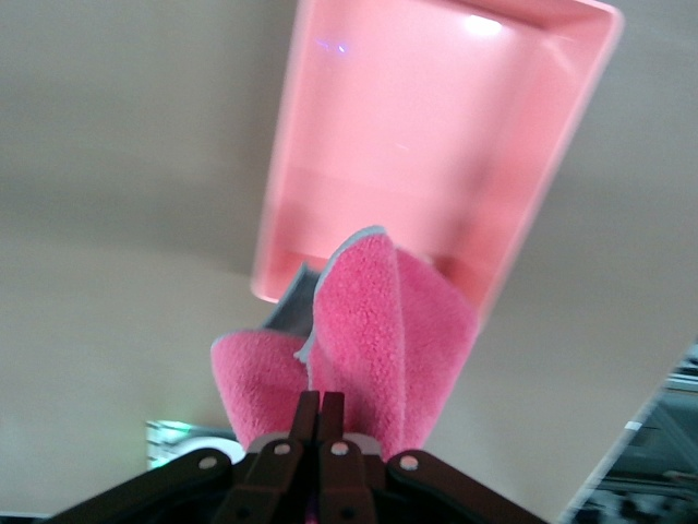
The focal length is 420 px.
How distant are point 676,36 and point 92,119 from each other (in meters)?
0.601

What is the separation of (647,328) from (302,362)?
2.002 ft

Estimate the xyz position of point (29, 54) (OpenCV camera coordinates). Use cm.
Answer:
(-31.0, -20.2, 40.4)

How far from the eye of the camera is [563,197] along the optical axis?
498mm

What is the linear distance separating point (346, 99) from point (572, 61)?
0.211 meters

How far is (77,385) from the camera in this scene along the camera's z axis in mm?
603

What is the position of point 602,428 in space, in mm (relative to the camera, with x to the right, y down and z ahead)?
(416, 273, 693)

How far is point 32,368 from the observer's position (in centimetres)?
58.4

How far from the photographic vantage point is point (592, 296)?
566 mm

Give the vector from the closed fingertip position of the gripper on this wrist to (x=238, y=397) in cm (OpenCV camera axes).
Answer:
(-3.4, -0.7, 0.2)

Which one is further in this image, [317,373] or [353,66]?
[353,66]

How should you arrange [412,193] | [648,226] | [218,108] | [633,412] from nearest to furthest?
[218,108] → [412,193] → [648,226] → [633,412]

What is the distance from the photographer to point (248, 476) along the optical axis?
0.344ft

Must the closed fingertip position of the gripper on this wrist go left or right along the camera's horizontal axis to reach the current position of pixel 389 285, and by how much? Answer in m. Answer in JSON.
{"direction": "right", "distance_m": 0.026}

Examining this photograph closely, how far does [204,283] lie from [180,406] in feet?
0.740

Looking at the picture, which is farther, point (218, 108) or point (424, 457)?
point (218, 108)

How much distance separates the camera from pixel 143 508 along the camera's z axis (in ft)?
0.307

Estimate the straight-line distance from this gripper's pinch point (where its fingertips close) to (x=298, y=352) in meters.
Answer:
0.032

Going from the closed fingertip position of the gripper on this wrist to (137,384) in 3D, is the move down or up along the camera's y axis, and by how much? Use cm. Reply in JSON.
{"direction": "down", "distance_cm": 11.6}

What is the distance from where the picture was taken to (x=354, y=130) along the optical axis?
45.1 centimetres

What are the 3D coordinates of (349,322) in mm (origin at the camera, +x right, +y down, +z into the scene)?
(-1, 23, 164)

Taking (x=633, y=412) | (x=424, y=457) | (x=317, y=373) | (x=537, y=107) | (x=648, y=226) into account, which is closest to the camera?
(x=424, y=457)

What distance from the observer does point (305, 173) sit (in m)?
0.470

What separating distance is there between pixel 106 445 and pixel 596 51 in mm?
817

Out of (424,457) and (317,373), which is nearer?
(424,457)

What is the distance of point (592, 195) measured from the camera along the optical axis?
499 millimetres

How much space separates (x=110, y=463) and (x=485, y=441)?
24.34 inches
